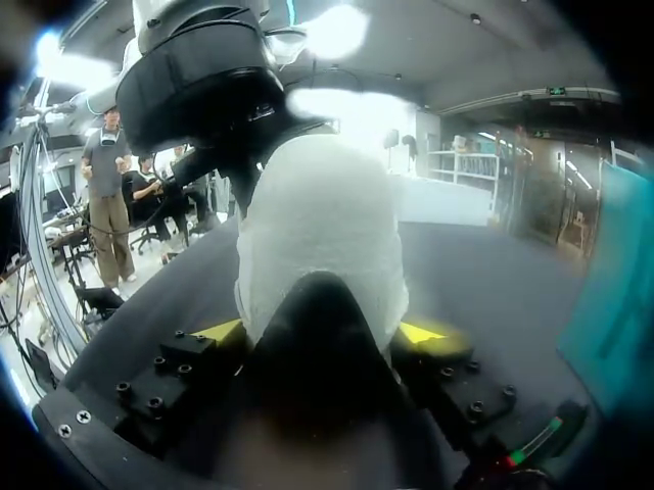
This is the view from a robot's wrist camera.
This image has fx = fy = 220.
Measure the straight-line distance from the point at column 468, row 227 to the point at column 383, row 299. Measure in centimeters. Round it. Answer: Just about 50 cm.
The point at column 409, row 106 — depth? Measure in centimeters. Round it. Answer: Somewhere near 401 cm.
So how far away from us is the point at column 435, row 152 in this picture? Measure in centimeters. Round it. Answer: Maybe 409 cm.
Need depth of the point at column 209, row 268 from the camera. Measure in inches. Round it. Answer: The camera is 9 in from the point at column 209, row 268.
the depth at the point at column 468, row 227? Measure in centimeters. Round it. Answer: 44 cm or so.
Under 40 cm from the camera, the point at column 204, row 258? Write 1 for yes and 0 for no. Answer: 1
